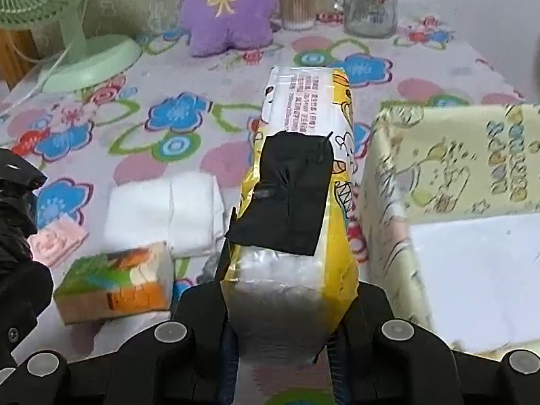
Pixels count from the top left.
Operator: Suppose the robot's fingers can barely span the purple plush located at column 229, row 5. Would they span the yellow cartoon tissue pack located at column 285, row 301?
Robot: Yes.
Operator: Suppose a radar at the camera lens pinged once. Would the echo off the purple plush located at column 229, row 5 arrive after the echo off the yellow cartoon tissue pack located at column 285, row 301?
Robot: Yes.
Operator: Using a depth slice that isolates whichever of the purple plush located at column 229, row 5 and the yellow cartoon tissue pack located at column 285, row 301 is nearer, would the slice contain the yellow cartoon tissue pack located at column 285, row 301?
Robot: Yes.
